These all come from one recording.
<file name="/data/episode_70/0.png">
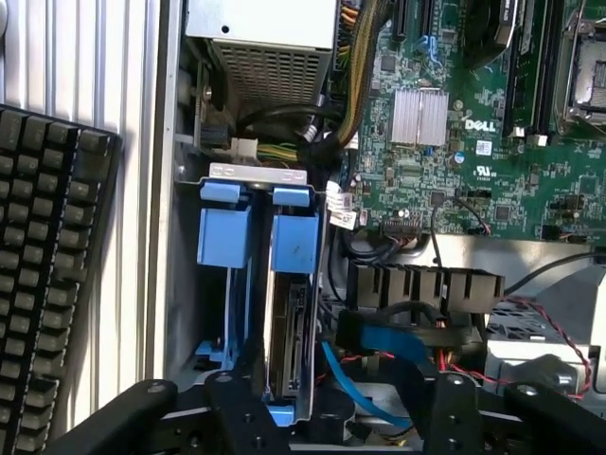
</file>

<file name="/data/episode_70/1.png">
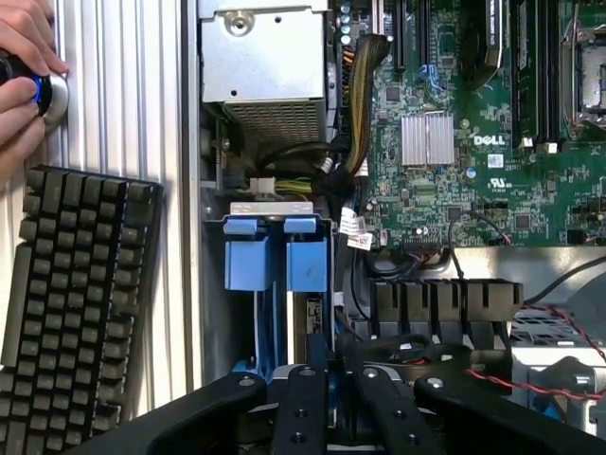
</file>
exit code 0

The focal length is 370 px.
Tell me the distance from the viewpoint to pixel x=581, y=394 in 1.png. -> About 7.3 in
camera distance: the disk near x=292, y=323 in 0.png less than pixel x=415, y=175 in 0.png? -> Yes
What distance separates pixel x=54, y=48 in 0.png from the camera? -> About 12.4 in
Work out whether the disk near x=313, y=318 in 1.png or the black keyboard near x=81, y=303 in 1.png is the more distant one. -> The black keyboard
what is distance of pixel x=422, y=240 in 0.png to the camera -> About 12.9 in
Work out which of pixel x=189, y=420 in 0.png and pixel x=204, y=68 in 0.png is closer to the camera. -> Pixel x=189, y=420 in 0.png
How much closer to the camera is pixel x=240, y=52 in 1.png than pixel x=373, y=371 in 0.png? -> 1.7 in
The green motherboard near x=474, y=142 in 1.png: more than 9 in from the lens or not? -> Yes
